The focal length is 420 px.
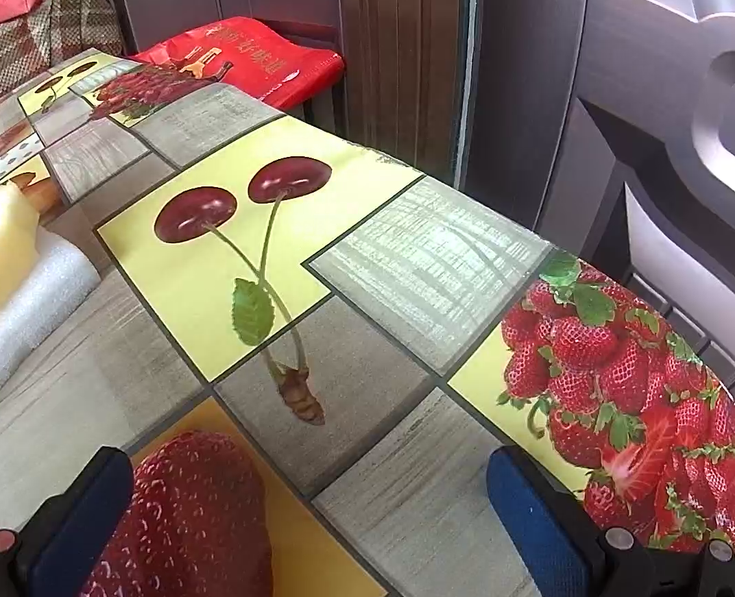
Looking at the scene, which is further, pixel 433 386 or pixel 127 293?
pixel 127 293

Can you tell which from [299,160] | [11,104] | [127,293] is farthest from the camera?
[11,104]

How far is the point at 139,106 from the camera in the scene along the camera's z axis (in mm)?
258

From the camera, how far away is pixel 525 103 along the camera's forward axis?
362 mm

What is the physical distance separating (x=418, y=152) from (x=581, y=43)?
186 mm

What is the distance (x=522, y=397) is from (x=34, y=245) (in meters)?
0.184

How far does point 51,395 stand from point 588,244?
472mm

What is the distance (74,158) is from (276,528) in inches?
10.43

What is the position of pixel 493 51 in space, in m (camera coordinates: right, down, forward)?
(0.128, -0.238, 0.347)

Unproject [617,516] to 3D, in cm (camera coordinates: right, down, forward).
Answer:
(7.6, 6.1, 9.7)

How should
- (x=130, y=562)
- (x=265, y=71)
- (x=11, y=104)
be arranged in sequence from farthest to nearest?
(x=265, y=71) → (x=11, y=104) → (x=130, y=562)

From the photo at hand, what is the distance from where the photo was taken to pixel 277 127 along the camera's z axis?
0.725ft

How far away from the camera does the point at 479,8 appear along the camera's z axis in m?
0.241

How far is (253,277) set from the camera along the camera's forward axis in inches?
6.00

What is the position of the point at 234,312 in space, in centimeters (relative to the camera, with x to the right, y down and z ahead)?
(-4.6, 0.5, 14.3)

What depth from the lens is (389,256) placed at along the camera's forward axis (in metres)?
0.157

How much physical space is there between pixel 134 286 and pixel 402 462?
12.3 centimetres

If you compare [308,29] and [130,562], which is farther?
[308,29]

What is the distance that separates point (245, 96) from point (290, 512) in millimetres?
244

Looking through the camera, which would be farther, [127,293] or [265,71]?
[265,71]

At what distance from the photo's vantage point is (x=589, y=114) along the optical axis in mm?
322

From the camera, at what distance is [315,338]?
136 millimetres

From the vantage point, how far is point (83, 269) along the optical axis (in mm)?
144
